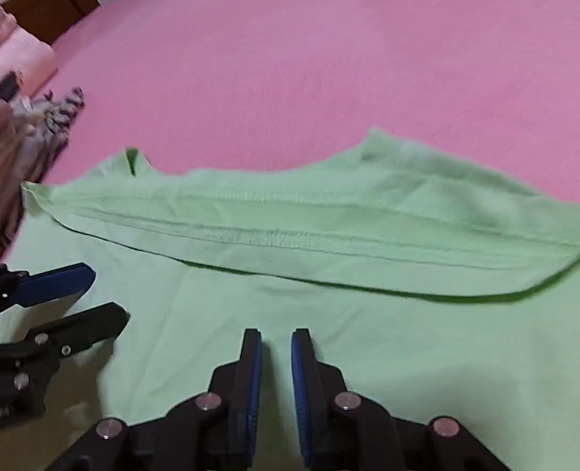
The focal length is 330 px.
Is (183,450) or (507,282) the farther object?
(507,282)

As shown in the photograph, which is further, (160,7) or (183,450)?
(160,7)

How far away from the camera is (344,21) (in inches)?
9.71

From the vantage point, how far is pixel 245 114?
208mm

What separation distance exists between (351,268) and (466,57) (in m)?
0.176

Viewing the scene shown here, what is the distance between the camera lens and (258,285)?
0.139m

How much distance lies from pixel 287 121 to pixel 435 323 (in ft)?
0.464

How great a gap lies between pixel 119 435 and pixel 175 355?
0.078 metres

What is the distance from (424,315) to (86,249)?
0.687ft

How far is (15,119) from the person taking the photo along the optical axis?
267 mm

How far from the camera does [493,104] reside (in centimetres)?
14.8

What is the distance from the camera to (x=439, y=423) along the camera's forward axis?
6.6 centimetres

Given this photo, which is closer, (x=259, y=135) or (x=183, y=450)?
(x=183, y=450)

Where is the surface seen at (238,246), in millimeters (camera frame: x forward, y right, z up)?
(149, -24, -5)

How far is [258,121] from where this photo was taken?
19.9cm

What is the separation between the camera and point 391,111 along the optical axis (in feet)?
0.546

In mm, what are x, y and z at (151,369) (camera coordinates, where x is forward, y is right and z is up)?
(134, -66, -64)
